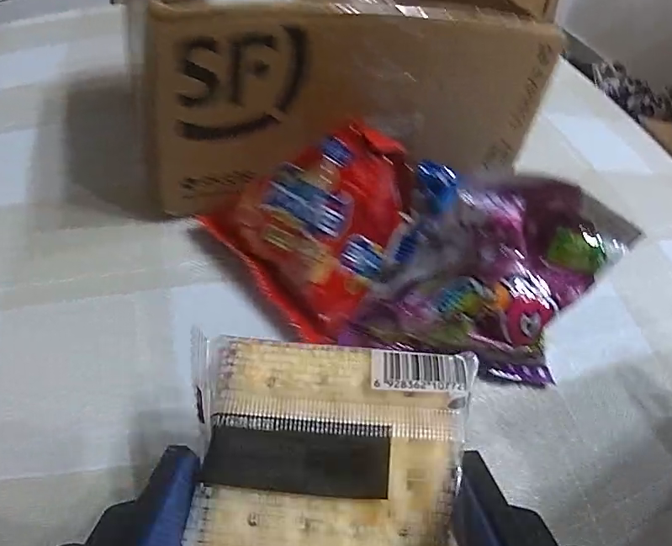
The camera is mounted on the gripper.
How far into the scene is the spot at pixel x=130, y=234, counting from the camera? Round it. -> 0.24 m.
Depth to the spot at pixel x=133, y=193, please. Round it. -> 0.26 m.
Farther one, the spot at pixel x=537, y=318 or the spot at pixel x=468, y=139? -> The spot at pixel x=468, y=139.
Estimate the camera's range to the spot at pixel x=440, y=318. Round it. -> 0.20 m.
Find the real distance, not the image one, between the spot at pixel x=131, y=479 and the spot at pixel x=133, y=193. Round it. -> 0.15 m.
